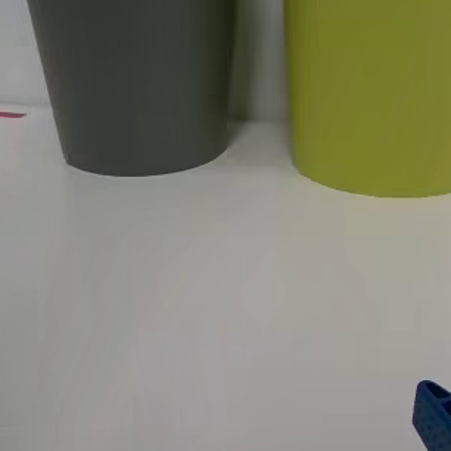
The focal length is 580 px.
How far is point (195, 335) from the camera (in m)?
0.30
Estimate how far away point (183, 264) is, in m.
0.36
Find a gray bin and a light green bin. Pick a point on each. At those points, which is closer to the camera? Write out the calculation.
Gray bin: pixel (130, 14), depth: about 43.1 cm
Light green bin: pixel (401, 14), depth: about 37.9 cm
Compare the depths: 37.9 < 43.1
Answer: light green bin
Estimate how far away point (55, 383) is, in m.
0.27
